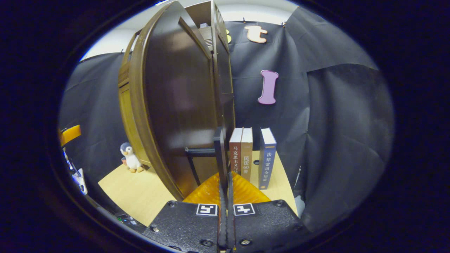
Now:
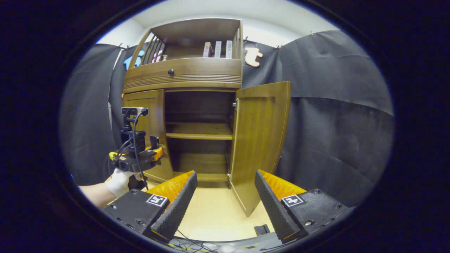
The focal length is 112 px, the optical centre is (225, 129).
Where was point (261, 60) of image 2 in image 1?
[267, 37]
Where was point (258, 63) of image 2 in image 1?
[264, 39]
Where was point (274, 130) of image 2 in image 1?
moved
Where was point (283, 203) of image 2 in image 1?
on the gripper
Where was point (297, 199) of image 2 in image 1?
on the gripper
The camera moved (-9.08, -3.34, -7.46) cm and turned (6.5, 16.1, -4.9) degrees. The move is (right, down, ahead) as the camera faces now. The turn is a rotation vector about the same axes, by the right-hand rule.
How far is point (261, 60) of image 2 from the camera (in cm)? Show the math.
In image 1: (267, 37)
Lens distortion: too large to triangulate
Estimated depth ~ 82.5 cm
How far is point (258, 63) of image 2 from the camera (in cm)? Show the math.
In image 1: (264, 39)
Lens distortion: too large to triangulate
Estimated depth ~ 82.4 cm
